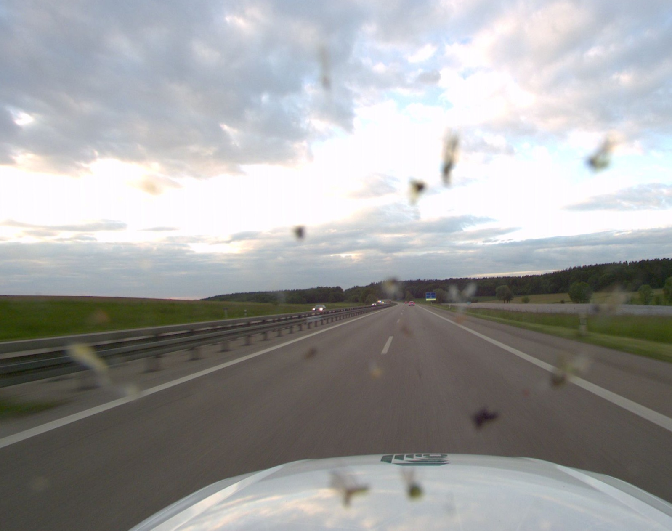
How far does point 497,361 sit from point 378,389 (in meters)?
4.13

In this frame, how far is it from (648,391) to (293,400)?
5815 millimetres

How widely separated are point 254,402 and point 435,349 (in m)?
7.58

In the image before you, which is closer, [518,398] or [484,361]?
[518,398]

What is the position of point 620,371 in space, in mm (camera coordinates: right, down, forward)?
(5898, 2152, 7425)

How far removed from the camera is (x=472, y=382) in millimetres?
7245

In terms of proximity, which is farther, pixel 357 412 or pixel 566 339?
pixel 566 339

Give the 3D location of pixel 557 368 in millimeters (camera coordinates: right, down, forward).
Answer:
(4893, 2227, 8138)

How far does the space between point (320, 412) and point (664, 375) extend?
6764mm

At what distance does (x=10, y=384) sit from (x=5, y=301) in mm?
40398

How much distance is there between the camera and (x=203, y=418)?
5.87 m

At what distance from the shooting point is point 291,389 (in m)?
7.49

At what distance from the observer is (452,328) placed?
2196 centimetres

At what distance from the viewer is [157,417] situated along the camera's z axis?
613cm

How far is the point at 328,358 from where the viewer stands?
11.5 metres

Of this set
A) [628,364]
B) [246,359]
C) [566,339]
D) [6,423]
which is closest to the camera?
[6,423]

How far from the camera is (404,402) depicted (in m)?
6.09

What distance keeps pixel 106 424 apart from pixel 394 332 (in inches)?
632

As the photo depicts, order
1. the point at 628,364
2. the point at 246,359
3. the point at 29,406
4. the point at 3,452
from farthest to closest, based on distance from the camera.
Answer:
the point at 246,359 > the point at 628,364 > the point at 29,406 > the point at 3,452

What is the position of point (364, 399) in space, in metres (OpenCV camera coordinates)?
(0.49, 2.11, 6.35)

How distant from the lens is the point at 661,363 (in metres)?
8.11

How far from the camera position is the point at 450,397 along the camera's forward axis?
623 centimetres

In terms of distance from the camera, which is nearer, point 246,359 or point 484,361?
point 484,361
